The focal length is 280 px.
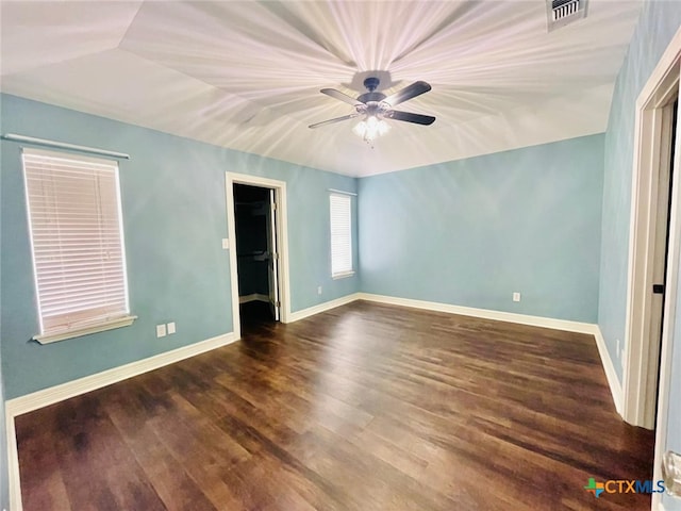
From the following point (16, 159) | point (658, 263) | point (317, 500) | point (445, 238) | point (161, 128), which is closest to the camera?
point (317, 500)

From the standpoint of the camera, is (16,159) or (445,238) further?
(445,238)

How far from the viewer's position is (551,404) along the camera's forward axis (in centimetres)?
215

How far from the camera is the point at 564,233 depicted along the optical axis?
3.63 m

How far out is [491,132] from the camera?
3477mm

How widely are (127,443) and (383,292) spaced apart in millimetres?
4239

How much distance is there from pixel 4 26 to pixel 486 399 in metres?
3.72

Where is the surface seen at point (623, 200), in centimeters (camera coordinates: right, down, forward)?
(214, -42, 215)

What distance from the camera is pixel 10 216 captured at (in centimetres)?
211

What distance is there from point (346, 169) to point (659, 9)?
3.95 meters

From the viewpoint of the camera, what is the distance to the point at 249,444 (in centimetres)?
183

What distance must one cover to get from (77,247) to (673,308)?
3.81 metres

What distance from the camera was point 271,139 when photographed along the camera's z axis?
345 centimetres

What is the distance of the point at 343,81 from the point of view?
2.33m

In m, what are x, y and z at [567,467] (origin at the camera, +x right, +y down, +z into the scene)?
(1.26, 1.18, 1.57)

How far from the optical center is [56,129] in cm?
232

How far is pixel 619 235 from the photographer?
7.30 feet

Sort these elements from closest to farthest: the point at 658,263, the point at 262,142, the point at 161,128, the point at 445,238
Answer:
the point at 658,263, the point at 161,128, the point at 262,142, the point at 445,238

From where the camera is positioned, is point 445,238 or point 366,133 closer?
point 366,133

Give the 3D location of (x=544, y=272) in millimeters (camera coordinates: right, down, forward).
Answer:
(2740, 222, 3807)

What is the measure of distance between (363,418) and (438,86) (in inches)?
108

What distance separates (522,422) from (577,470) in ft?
1.33
